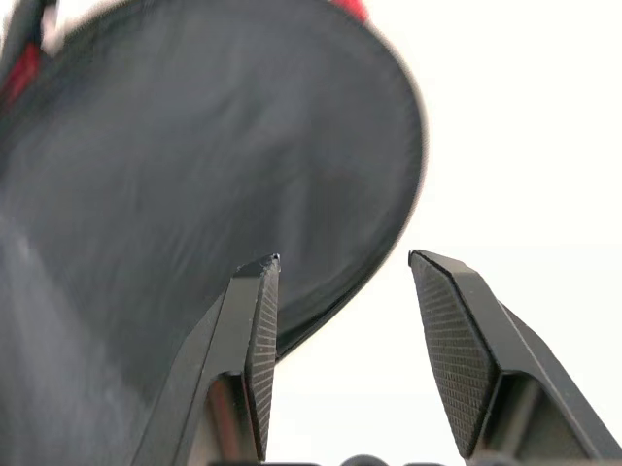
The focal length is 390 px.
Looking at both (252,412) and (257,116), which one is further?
(257,116)

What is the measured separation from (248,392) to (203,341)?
1.2 centimetres

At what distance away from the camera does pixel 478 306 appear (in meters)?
0.072

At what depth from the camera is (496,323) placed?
0.068 metres

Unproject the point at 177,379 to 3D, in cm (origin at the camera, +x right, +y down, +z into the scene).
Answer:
(-2.1, 2.4, 6.2)

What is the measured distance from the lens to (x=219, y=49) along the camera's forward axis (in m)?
0.219

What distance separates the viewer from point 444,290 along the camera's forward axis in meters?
0.080

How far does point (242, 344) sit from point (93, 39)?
233 millimetres

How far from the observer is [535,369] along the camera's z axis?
0.061 meters

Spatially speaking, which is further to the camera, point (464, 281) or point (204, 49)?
point (204, 49)

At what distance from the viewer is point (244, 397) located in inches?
2.55

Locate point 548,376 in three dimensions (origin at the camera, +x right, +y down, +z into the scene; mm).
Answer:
(39, 23, 60)

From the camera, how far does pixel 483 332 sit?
2.62 inches

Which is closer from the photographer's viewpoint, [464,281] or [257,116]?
[464,281]

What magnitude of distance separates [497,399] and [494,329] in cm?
1.1

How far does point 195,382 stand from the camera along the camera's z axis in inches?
2.42

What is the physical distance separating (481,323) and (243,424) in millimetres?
46

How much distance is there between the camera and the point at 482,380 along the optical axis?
0.214ft

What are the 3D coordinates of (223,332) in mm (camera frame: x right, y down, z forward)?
(-15, 18, 70)

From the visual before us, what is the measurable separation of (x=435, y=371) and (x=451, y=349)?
0.047 feet
